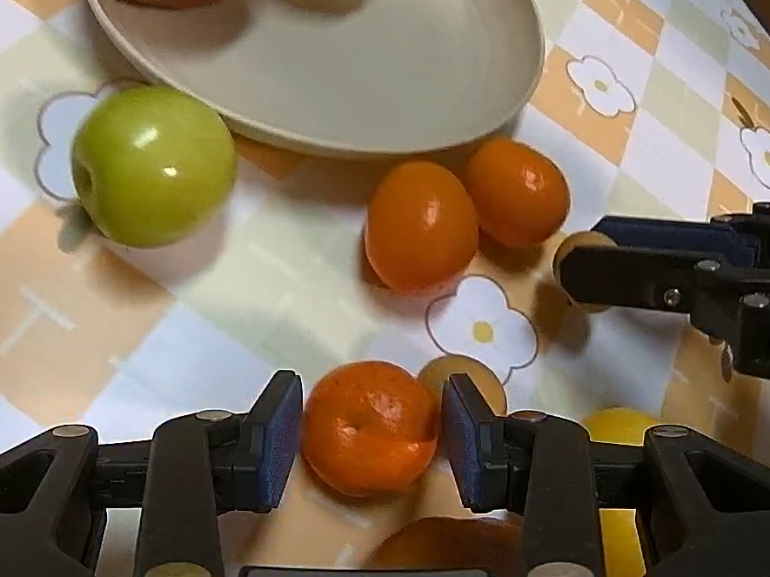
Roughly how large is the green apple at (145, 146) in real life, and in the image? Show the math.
Actual span ~ 4.3 cm
Opposite edges: (121, 92), (186, 235)
Apparent span = sqrt((186 - 121)**2 + (235 - 92)**2) = 157 px
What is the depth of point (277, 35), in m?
0.24
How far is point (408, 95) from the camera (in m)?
0.25
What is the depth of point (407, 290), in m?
0.20
